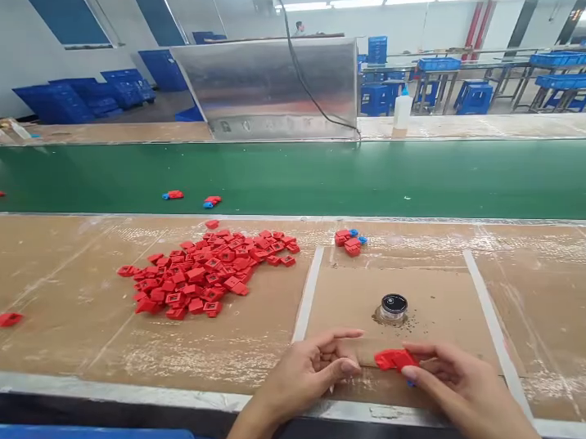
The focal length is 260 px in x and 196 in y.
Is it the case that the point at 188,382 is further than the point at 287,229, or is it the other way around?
the point at 287,229

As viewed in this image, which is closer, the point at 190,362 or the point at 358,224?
the point at 190,362

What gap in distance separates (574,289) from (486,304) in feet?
0.513

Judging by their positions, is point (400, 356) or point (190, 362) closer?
point (400, 356)

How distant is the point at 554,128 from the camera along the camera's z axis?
893 mm

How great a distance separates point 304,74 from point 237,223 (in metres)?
0.706

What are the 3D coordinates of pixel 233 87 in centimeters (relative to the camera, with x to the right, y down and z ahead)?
(-19.7, -61.7, 98.3)

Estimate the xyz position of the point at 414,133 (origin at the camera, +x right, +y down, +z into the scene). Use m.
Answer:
(0.515, -0.480, 1.038)

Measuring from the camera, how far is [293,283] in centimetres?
44.5

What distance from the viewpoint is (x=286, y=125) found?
1.041 metres

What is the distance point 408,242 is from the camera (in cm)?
47.6

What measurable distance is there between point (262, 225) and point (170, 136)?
3.353 feet

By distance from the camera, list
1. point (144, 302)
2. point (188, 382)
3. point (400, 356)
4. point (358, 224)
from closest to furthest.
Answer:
point (400, 356), point (188, 382), point (144, 302), point (358, 224)

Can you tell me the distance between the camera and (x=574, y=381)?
248 mm

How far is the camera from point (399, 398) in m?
0.275

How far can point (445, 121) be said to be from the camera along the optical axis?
1123 millimetres

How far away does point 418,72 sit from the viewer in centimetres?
305.3

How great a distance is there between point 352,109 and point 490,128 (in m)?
0.594

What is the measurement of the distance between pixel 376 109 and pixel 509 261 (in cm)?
375.1

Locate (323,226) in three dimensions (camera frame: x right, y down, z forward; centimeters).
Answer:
(7.0, 2.1, 55.9)

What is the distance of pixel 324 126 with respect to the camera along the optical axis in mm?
1004

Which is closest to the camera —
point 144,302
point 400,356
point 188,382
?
point 400,356

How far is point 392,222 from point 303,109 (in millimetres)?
711
